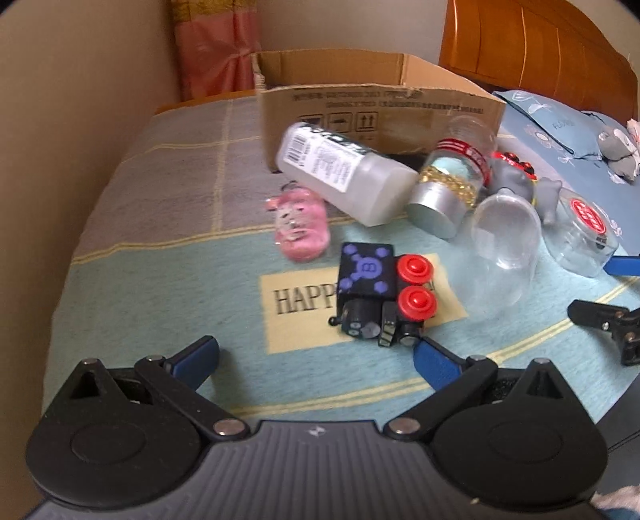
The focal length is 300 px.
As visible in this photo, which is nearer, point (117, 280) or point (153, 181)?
point (117, 280)

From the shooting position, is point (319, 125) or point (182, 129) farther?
point (182, 129)

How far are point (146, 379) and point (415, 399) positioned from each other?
0.12m

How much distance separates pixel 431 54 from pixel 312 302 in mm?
1263

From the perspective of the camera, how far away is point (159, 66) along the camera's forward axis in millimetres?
511

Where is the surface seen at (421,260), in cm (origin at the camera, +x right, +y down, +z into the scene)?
(5.5, -0.4, 15.2)

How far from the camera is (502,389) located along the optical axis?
8.0 centimetres

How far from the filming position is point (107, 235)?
199 millimetres

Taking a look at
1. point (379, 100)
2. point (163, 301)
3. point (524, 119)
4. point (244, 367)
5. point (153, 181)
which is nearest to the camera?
point (244, 367)

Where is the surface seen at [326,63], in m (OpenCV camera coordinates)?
(0.014, -0.318, 0.383)

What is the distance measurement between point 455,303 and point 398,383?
0.07 m

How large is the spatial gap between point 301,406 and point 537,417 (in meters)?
0.10

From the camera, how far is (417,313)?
13.4 centimetres

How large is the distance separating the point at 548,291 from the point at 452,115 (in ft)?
0.59

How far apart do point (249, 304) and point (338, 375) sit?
65 millimetres

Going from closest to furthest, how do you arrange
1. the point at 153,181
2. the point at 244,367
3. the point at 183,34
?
the point at 244,367 → the point at 153,181 → the point at 183,34

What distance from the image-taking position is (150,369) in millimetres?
83

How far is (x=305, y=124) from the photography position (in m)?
0.19

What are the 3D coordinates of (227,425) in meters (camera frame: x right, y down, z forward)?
(-0.021, 0.037, 0.061)

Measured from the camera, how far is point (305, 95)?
0.660 feet

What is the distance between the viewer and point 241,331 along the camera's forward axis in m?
0.16

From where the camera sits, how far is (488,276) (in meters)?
0.18

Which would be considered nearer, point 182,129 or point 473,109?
point 473,109
